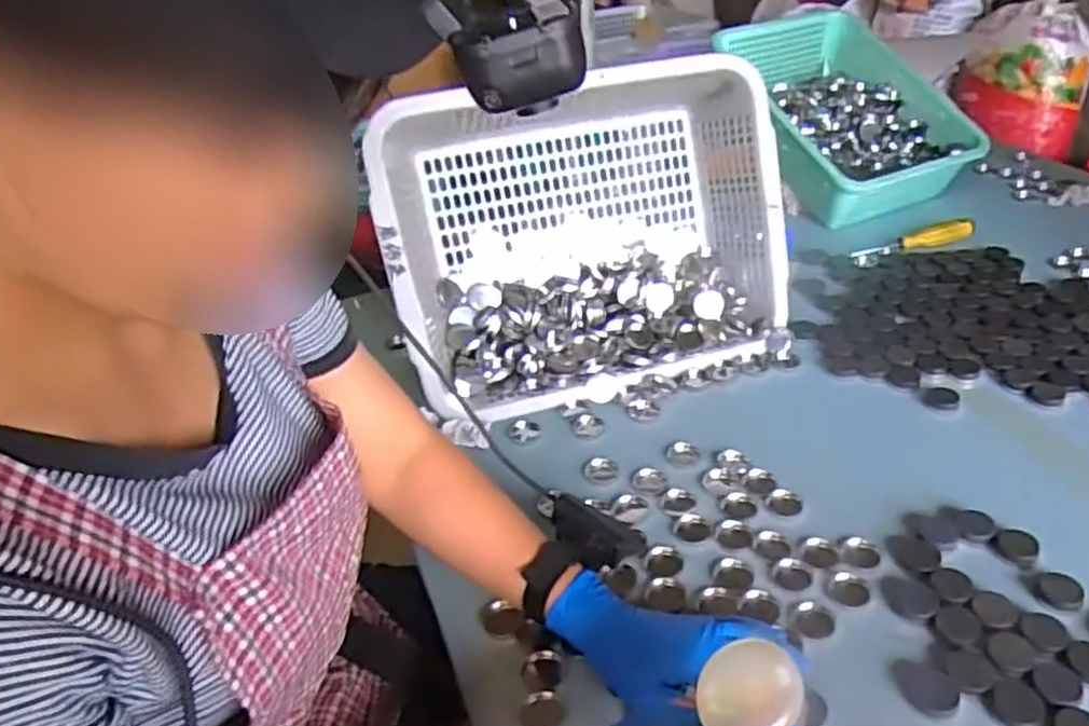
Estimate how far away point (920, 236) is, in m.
1.073
